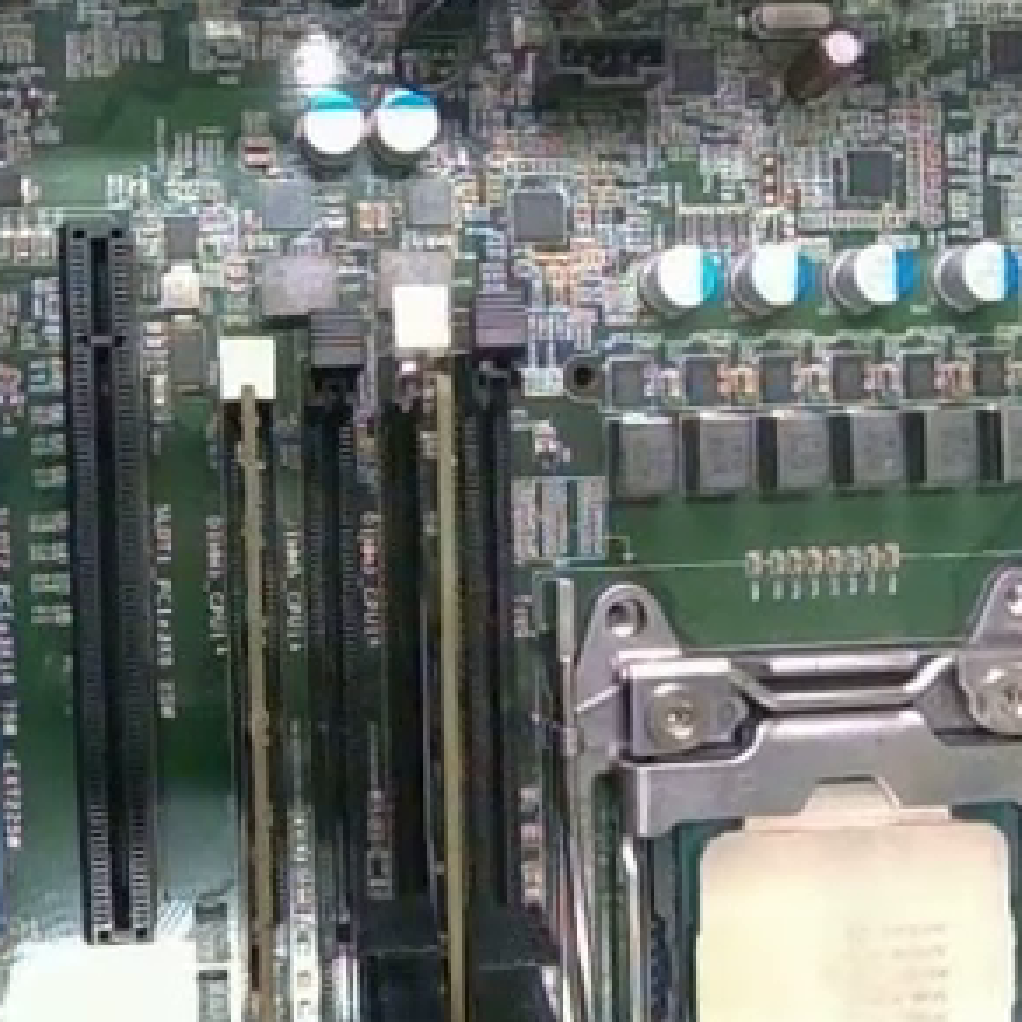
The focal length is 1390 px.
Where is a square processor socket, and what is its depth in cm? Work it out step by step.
Location: (841, 873)
Edges: (698, 952), (1016, 939)
Span in pixels = √((1016 - 698)² + (952 - 939)²) = 318 px
True span ≈ 4.4 cm
Distance from the camera = focal length · true span / span in pixels = 1390 · 4.4 / 318 = 19.2 cm
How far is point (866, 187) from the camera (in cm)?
18.7
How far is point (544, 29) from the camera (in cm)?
18.3
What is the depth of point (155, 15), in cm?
18.0
